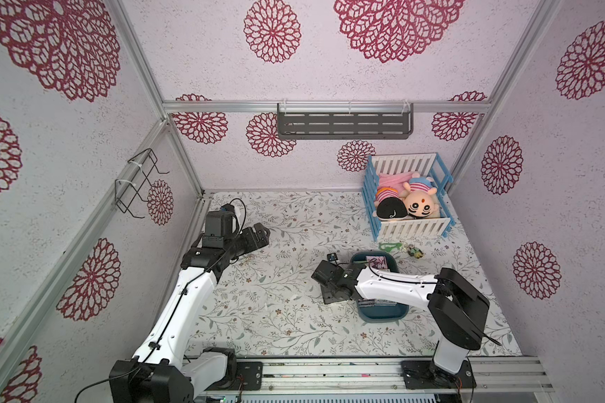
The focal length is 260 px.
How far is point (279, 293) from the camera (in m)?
0.923
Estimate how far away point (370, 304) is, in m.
0.868
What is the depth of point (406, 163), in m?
1.111
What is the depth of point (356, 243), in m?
1.057
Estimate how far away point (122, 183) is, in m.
0.742
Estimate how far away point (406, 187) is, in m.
1.073
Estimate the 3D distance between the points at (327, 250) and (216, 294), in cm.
43.3
